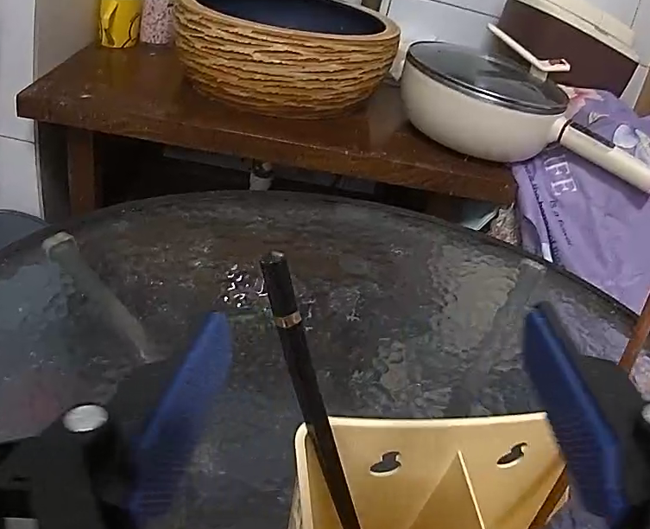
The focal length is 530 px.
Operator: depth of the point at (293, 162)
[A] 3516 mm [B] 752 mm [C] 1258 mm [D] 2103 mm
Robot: B
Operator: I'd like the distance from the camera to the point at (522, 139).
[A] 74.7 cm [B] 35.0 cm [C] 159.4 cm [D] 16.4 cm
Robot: A
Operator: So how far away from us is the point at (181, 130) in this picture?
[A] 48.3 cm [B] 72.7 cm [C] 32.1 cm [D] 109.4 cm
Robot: B
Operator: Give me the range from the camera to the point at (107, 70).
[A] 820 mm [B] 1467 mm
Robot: A
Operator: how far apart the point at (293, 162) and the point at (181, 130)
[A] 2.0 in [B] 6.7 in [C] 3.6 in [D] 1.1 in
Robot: B
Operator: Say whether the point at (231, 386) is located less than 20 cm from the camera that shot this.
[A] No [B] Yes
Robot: A
